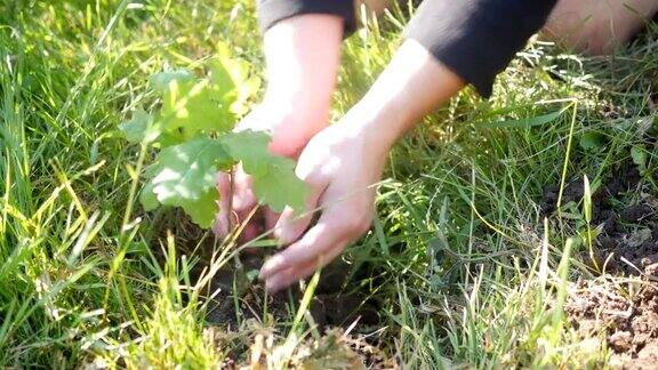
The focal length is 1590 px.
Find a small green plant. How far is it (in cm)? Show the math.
Pixel: (207, 143)
Edges: (150, 83), (275, 209)
Span in the image = √((275 - 150)² + (209 - 83)²) = 177 px
Physical span ≈ 17.0 cm
Depth = focal length × physical span / span in the image = 1590 × 17.0 / 177 = 152.7 cm
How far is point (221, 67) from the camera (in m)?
1.567
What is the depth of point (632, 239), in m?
1.654
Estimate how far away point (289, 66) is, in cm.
171.4
